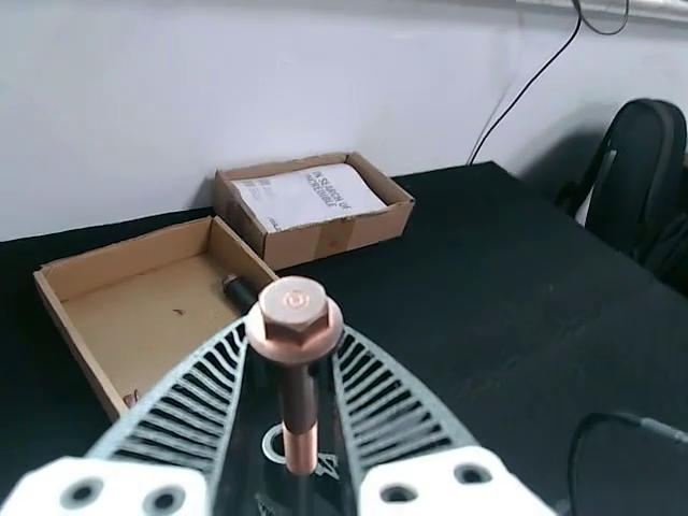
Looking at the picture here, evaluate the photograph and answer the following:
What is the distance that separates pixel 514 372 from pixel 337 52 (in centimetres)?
36.4

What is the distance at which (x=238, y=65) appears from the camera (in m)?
0.452

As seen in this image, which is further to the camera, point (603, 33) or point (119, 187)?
point (603, 33)

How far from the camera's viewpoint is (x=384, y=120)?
617mm

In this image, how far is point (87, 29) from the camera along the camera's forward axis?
35.7 centimetres

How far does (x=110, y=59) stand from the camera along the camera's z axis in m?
0.380

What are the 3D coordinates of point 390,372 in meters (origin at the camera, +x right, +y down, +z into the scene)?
(0.012, 0.025, 0.099)

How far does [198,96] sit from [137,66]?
62mm

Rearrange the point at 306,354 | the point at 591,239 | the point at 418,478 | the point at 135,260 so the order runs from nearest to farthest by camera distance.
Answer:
the point at 418,478, the point at 306,354, the point at 135,260, the point at 591,239

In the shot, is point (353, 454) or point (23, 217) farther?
point (23, 217)

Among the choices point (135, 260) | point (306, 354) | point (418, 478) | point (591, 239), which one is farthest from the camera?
point (591, 239)

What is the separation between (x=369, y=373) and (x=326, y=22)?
455 mm

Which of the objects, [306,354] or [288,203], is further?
[288,203]

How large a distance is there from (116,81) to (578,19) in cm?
64.3

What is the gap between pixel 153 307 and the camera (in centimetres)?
38.8

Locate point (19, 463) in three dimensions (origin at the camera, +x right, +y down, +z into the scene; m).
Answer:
(-0.189, 0.128, 0.293)

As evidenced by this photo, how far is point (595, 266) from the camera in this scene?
641 mm

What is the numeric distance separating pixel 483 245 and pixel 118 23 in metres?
0.455

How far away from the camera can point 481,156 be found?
785 millimetres

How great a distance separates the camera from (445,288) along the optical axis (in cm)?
52.5

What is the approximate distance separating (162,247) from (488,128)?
54.4 cm

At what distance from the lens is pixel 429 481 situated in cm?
7.3

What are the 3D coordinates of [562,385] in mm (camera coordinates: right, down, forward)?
(214, 125, 459)
